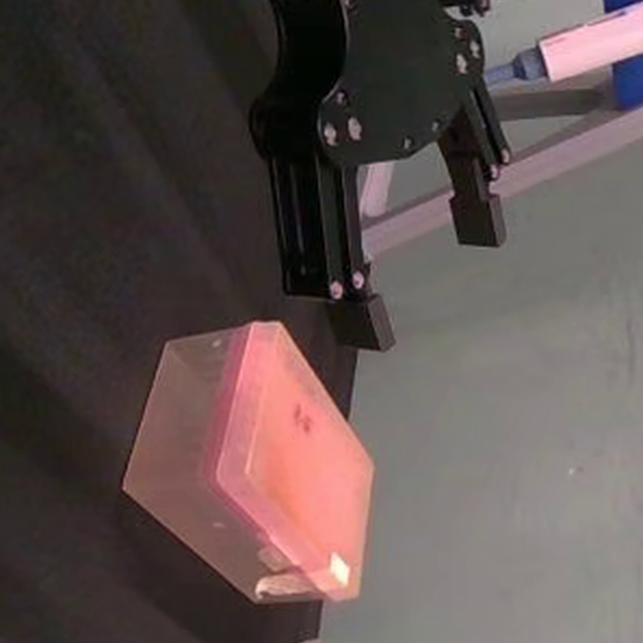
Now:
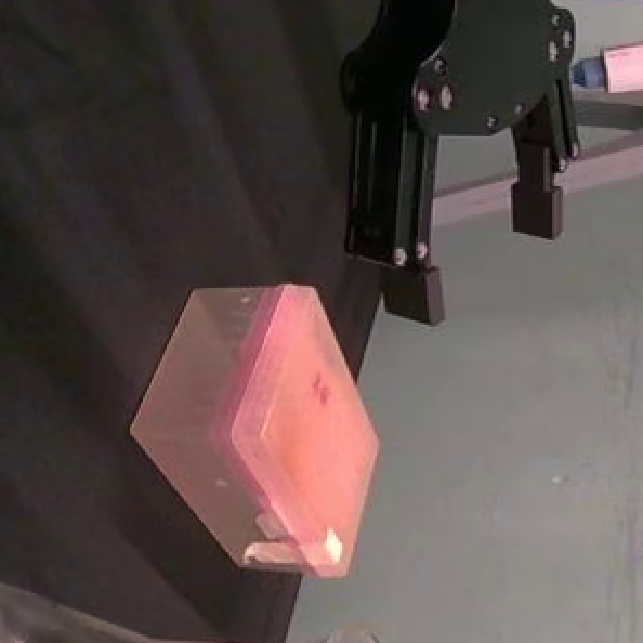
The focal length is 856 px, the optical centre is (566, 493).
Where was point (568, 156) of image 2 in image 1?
[499, 163]
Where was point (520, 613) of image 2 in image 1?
[553, 609]
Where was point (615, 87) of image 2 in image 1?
[557, 75]
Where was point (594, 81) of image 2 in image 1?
[534, 72]
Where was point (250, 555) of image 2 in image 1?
[261, 590]
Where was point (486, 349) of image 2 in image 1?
[483, 354]
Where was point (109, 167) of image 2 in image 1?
[61, 238]
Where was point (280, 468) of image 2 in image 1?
[272, 502]
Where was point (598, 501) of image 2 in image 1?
[614, 486]
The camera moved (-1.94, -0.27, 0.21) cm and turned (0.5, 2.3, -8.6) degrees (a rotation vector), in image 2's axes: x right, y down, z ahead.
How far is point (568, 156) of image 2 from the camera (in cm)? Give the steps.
In image 1: (499, 163)
Lens distortion: small
With the camera's turn undone = (499, 163) rotated by (-0.5, -2.3, 8.6) degrees = (514, 162)
Shift in x = 514 − 568 = -54 px
Pixels from centre = 514 − 566 = -52 px
Depth = (focal length × move right − pixels from centre × move ahead) / shift = (856 × (-1.94) − (-52) × 0.21) / (-54) = (-1660.64 − (-10.92)) / (-54) = -1649.72 / (-54) = 30.6 cm
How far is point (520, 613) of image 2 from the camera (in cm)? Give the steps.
In image 1: (553, 609)
Lens distortion: small
With the camera's turn undone = (553, 609) rotated by (-0.5, -2.3, 8.6) degrees = (501, 611)
Shift in x = 501 − 520 = -19 px
Pixels from centre = 501 − 566 = -65 px
Depth = (focal length × move right − pixels from centre × move ahead) / shift = (856 × (-1.94) − (-65) × 0.21) / (-19) = (-1660.64 − (-13.65)) / (-19) = -1646.99 / (-19) = 86.7 cm
